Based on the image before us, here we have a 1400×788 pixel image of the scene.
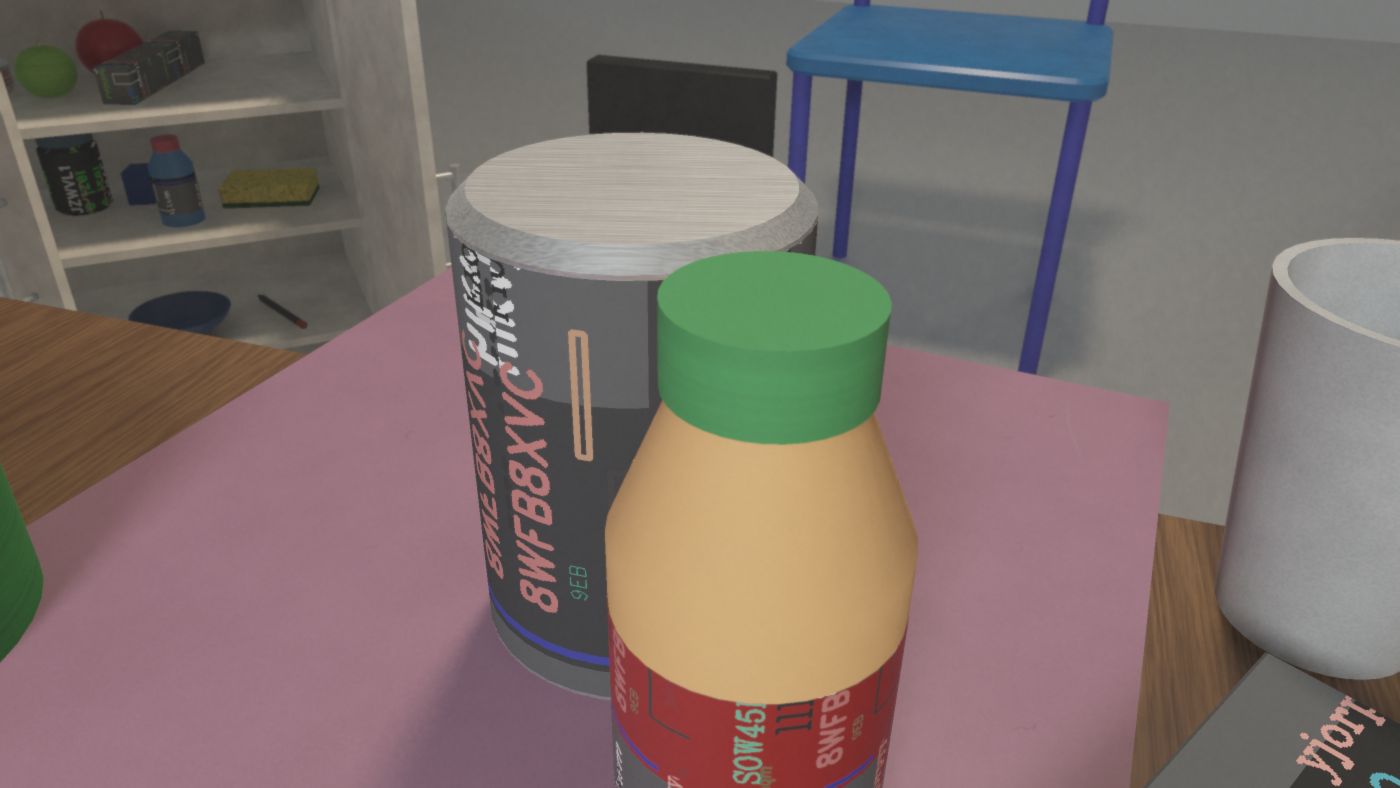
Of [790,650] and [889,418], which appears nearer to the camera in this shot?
[790,650]

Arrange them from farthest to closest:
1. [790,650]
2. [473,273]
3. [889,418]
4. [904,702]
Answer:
[889,418], [904,702], [473,273], [790,650]

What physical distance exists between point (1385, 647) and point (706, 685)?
18.4cm

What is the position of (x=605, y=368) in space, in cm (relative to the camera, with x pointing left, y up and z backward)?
(1.7, 0.5, -18.7)

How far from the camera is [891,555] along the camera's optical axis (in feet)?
0.459

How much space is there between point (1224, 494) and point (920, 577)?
124.5 cm

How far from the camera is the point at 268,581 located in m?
0.267

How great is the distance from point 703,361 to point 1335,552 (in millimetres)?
176

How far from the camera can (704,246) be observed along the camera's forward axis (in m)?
0.181

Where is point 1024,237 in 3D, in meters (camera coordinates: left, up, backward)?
(-0.656, 0.317, -2.107)

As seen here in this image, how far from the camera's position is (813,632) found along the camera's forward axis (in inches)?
5.27

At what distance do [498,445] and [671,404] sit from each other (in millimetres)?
83

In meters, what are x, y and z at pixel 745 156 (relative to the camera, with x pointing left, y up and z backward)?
(-0.010, 0.051, -0.222)

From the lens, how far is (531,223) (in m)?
0.187

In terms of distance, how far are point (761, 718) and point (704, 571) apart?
23 mm

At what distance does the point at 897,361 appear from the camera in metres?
0.374

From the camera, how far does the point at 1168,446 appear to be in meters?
1.445

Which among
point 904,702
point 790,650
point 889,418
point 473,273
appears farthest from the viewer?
point 889,418

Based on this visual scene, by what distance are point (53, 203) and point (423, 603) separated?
1295 mm

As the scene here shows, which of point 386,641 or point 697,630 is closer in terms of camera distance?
point 697,630

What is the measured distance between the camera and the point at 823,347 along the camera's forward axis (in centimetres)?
12.2

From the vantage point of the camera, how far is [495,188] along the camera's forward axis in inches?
7.96
